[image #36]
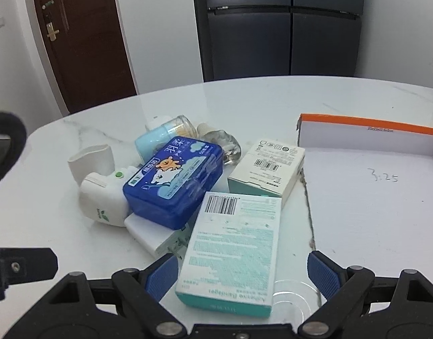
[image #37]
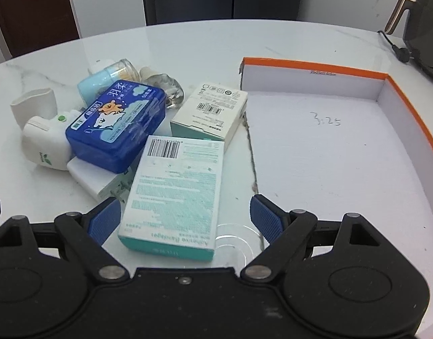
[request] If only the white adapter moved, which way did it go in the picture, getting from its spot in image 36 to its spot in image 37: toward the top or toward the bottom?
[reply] Toward the top
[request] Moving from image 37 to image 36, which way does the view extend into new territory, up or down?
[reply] Up
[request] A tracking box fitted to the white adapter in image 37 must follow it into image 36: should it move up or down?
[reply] Down
